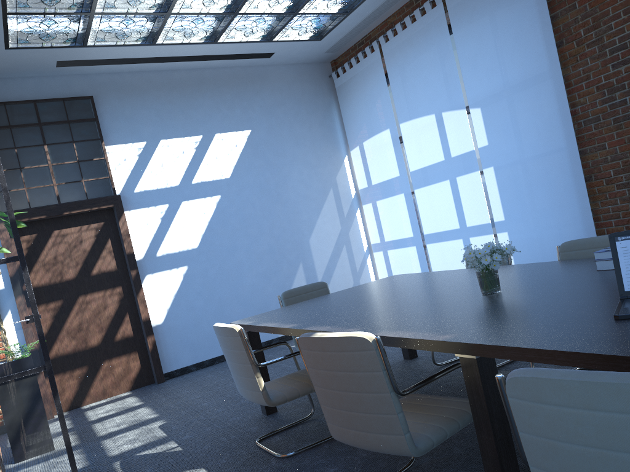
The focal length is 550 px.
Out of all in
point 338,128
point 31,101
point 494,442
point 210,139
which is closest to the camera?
point 494,442

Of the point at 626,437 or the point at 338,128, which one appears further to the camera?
the point at 338,128

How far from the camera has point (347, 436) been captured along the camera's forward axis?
8.20 feet

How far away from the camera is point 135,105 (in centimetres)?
709

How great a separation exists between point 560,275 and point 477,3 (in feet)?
12.8

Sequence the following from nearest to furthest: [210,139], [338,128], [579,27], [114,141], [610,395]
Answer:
[610,395]
[579,27]
[114,141]
[210,139]
[338,128]

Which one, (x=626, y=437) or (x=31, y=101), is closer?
(x=626, y=437)

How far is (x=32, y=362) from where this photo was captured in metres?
4.02

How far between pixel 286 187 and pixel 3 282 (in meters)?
4.63

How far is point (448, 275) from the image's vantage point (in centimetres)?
439

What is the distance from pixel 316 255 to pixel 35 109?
4.13 m

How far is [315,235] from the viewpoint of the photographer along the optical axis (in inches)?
323

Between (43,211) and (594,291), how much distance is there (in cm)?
598

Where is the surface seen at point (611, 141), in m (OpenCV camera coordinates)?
(2.72, -1.07, 5.00)

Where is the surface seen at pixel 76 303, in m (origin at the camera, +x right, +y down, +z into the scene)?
(-2.90, 0.56, 6.63)

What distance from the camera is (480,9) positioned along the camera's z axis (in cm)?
584

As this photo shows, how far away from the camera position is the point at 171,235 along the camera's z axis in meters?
7.18

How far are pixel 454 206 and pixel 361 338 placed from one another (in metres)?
4.92

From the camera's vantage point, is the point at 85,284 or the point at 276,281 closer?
the point at 85,284

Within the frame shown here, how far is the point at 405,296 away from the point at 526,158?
9.36 feet

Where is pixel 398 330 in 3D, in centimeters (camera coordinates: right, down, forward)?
(41, 36, 265)

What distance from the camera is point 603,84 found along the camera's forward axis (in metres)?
4.95

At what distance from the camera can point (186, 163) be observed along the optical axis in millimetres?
7356
